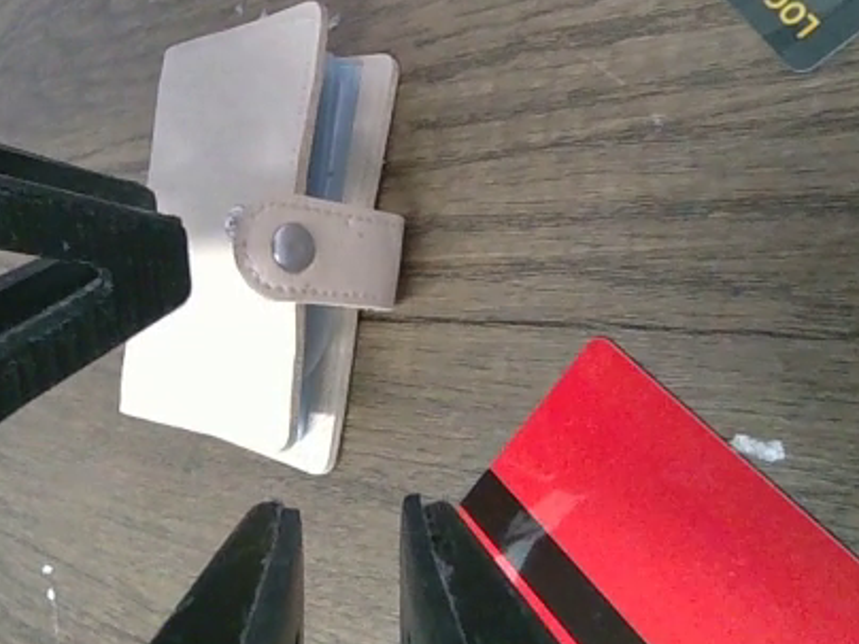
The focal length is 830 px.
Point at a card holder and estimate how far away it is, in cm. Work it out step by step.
Pixel: (271, 126)
Endpoints: (244, 447), (301, 4)
Span in the image = √((301 - 244)² + (447 - 4)²) = 447 px
Actual span ≈ 10.5 cm
Depth = focal length × actual span / span in the image = 830 × 10.5 / 447 = 19.5 cm
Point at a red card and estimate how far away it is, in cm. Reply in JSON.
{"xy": [683, 579], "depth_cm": 14.6}
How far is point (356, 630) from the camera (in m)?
0.19
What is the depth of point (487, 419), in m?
0.18
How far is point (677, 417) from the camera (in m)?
0.15
